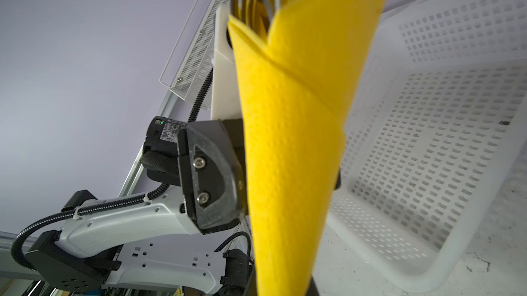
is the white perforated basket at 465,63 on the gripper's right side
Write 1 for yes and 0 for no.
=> 1
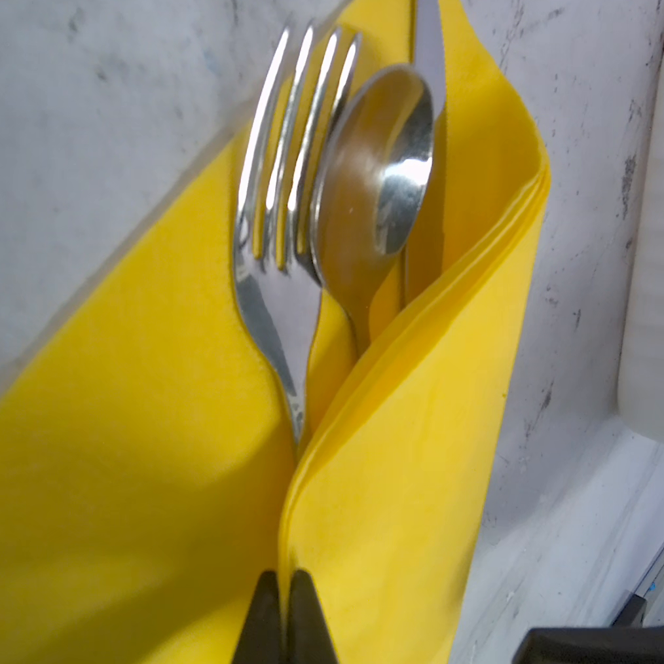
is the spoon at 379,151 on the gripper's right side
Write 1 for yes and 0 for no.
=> 1
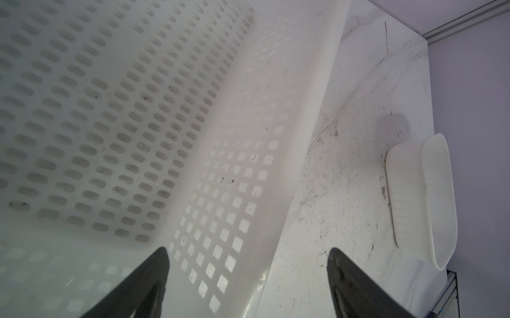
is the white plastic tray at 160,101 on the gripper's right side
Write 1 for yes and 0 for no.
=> 0
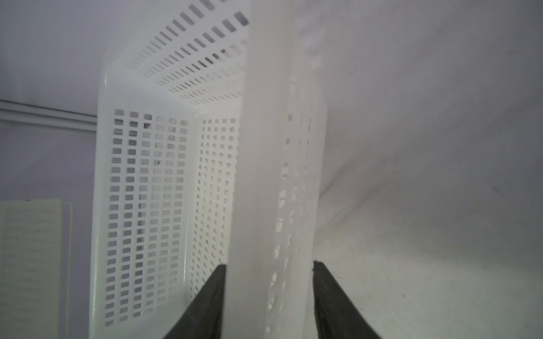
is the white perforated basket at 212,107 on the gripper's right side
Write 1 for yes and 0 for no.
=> 0
